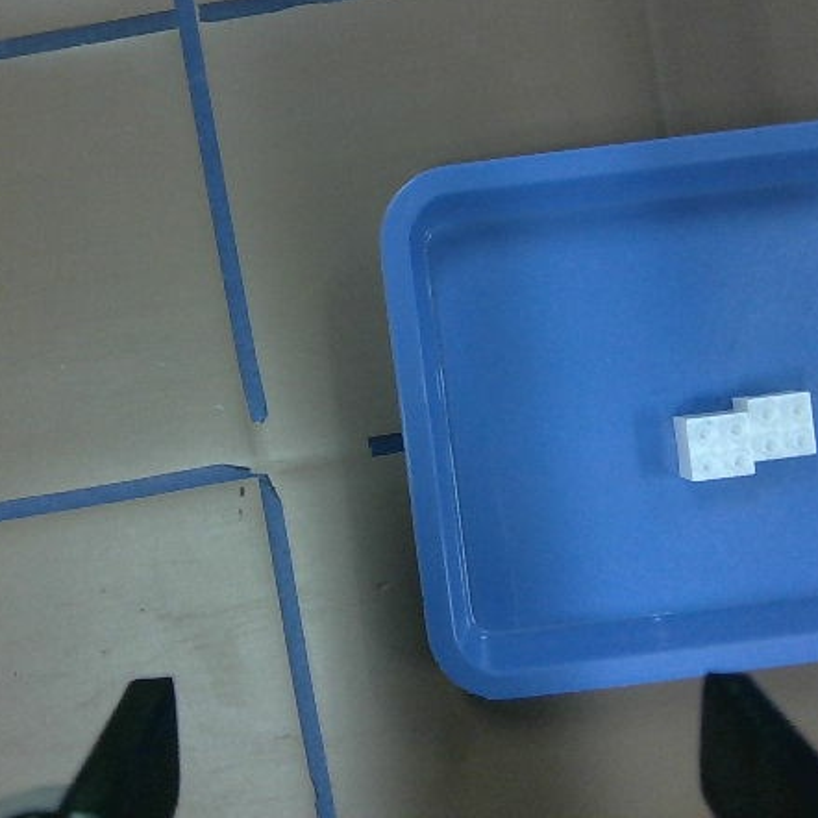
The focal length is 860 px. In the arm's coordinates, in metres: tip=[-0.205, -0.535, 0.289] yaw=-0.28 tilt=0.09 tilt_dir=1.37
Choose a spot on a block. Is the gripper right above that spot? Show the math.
Block: pixel (711, 439)
Spot straight below the gripper: (406, 483)
Error right in the image ≈ 0.155 m
Error up in the image ≈ 0.019 m
Image right, in the arm's axes = (cos(yaw), sin(yaw)) = (cos(-0.28), sin(-0.28)) = (0.961, -0.276)
Image up, in the arm's axes = (-sin(yaw), cos(yaw)) = (0.276, 0.961)
Move = error right × image right + error up × image up = 0.155 × (0.961, -0.276) + 0.019 × (0.276, 0.961) = (0.154, -0.025) m
New position = tip + move = (-0.205, -0.535) + (0.154, -0.025) = (-0.051, -0.560) m
Distance to move = √(0.154² + (-0.025)²) = 0.156 m
Lined up (within 0.02 m)? 0.156 ≥ 0.02, so no
